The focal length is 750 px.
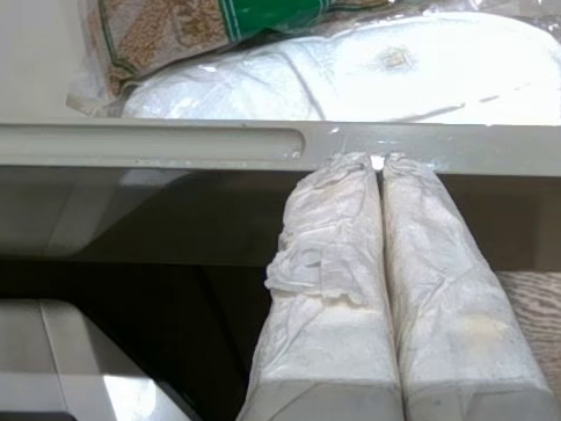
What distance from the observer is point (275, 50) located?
389 mm

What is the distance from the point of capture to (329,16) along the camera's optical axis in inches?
15.83

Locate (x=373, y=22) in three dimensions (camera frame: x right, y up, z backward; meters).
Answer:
(0.051, 0.097, -0.391)

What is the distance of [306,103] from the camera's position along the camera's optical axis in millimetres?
375

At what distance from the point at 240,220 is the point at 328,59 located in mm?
105

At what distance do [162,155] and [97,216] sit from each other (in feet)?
0.26

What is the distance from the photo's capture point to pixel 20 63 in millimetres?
446

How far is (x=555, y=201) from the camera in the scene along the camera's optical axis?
27.3 cm

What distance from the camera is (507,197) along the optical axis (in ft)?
0.89

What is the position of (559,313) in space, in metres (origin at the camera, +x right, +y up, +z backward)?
(0.284, -0.104, -0.738)

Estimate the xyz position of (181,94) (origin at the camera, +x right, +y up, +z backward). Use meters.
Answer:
(-0.048, 0.059, -0.389)

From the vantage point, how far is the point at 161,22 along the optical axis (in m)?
0.41

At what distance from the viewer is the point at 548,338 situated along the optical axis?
2.409ft

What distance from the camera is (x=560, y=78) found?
14.62 inches
